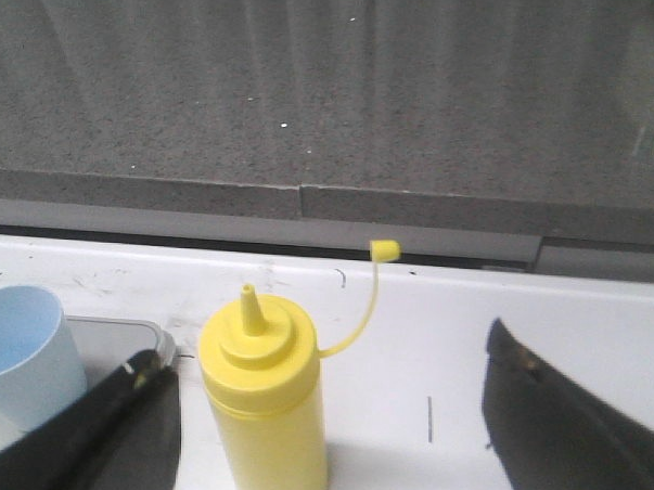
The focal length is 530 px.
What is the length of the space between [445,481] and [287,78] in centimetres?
47.5

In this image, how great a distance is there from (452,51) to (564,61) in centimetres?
13.6

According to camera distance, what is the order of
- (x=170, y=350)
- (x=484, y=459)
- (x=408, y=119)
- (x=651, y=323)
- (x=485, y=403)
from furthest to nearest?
(x=408, y=119) > (x=651, y=323) > (x=170, y=350) > (x=484, y=459) > (x=485, y=403)

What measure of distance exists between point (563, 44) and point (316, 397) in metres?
0.634

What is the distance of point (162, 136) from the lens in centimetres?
55.3

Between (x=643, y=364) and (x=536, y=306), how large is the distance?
0.093 meters

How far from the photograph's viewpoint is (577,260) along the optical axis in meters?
0.517

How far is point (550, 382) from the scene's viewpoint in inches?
3.65

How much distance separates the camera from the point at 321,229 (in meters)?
0.528

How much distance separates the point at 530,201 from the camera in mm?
463

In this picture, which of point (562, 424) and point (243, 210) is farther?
point (243, 210)

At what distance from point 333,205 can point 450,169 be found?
11.4cm

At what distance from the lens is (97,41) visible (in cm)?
74.8

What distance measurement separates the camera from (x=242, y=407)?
256mm

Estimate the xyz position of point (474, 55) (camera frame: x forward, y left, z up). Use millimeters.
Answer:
(691, -189, 243)

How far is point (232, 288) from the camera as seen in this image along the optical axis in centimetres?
51.8

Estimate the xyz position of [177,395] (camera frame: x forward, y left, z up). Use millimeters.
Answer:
(118, 33, -33)

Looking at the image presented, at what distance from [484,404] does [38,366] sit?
0.964ft

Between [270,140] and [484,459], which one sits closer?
[484,459]

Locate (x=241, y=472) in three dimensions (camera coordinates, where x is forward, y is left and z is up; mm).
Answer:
(310, 49, -130)

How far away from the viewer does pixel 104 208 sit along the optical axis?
54.6 centimetres

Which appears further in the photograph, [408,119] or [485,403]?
[408,119]

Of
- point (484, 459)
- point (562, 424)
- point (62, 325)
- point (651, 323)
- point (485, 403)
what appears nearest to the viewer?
point (562, 424)
